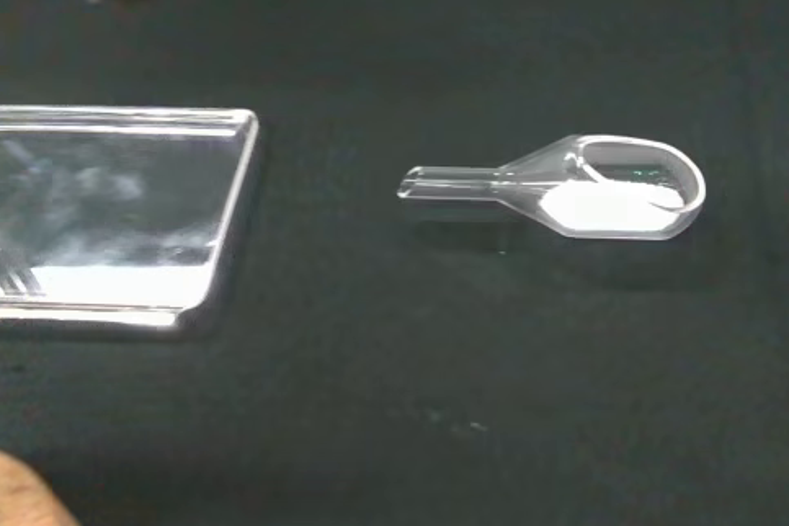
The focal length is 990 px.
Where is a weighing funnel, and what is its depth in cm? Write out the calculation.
Location: (601, 195)
Opposite edges: (403, 180), (705, 191)
Apparent size = sqrt((705 - 403)**2 + (191 - 180)**2) = 302 px
Real size ~ 10.7 cm
Distance = focal length * real size / apparent size = 990 * 10.7 / 302 = 35.1 cm
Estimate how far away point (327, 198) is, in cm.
37.0
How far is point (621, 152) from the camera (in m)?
0.346
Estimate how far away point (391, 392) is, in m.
0.318
